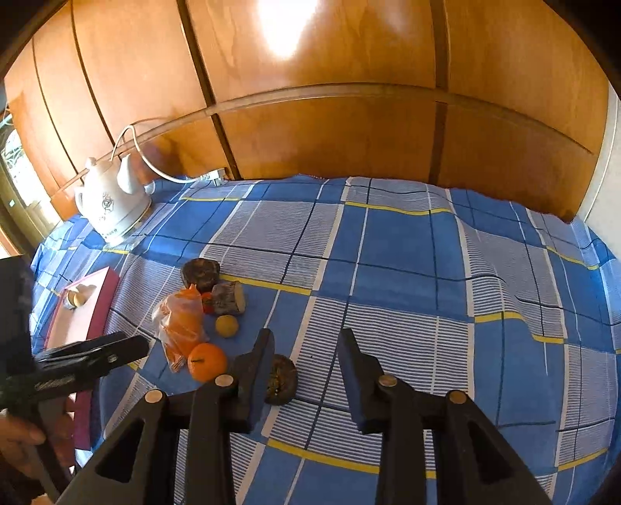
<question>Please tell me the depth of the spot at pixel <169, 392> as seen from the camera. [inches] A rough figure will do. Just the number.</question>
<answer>8</answer>
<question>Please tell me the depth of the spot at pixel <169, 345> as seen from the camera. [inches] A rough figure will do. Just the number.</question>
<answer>8</answer>
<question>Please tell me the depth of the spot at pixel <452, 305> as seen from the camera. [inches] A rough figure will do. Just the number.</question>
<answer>8</answer>
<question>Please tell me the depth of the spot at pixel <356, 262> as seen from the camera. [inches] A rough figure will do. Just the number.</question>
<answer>11</answer>
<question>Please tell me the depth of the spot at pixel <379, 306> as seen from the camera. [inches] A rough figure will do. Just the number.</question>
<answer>9</answer>
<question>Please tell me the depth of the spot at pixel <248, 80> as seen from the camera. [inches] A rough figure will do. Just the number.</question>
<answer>12</answer>
